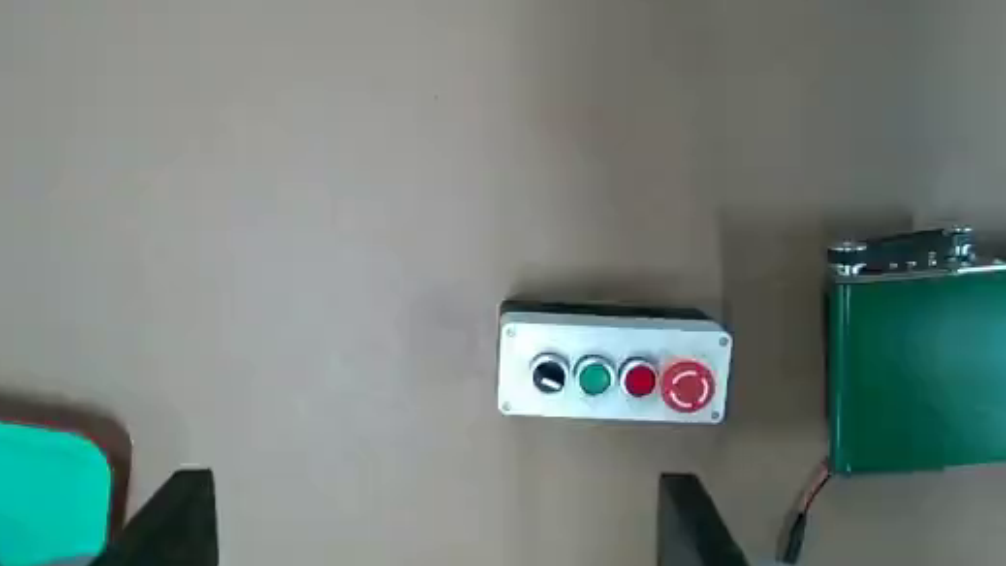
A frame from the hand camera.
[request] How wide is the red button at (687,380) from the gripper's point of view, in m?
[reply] 0.036 meters
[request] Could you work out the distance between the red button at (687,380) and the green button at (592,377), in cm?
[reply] 6.7 centimeters
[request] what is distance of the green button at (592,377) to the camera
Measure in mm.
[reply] 546 millimeters
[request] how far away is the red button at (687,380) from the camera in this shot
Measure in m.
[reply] 0.538 meters
